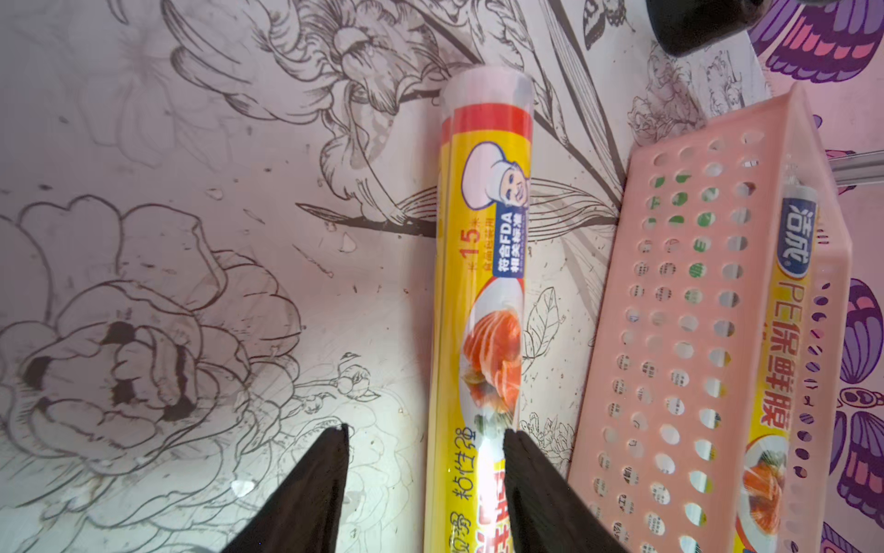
What is the lateral distance, with direction, from the gripper tips to the pink basket seen at (695,246)?
Answer:
right by 6.2 inches
how far is the pink basket seen at (695,246) off the gripper line vertically in the hand cam
Answer:
up by 0.7 inches
how far ahead along the gripper direction is the pink basket seen at (695,246)
Answer:
approx. 4.2 inches
